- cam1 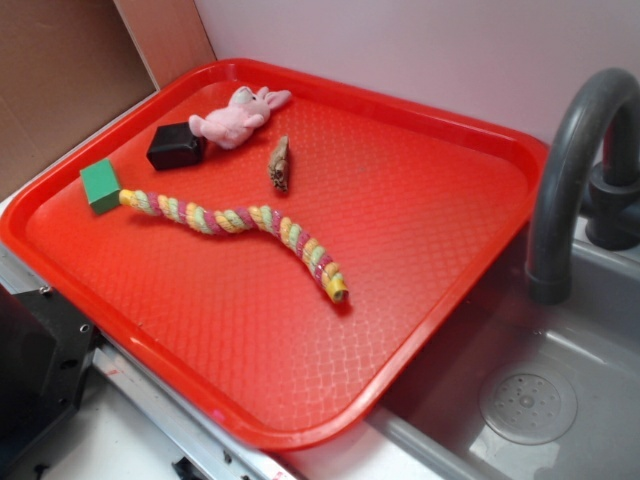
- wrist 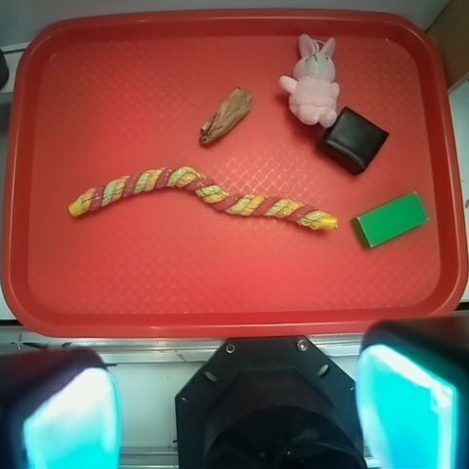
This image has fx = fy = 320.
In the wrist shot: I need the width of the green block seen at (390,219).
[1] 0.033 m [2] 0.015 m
1
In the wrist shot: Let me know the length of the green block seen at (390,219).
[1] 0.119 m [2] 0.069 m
2
